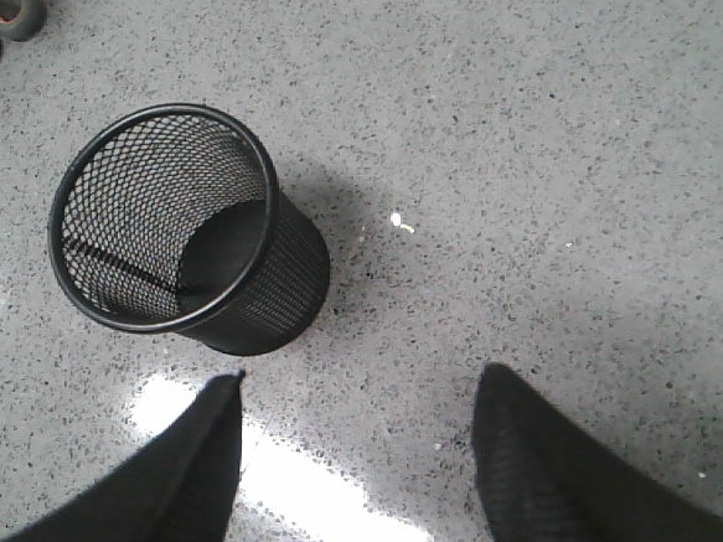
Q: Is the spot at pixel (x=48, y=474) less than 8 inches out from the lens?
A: No
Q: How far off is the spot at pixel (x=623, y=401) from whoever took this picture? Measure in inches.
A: 10.4 inches
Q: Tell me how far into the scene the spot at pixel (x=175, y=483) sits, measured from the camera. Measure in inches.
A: 3.1 inches
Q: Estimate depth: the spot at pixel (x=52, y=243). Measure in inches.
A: 9.0 inches
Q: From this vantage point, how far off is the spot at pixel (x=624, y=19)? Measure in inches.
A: 12.3 inches
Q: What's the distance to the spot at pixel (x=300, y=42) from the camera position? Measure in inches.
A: 13.6 inches
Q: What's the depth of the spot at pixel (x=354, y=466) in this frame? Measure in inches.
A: 10.9 inches
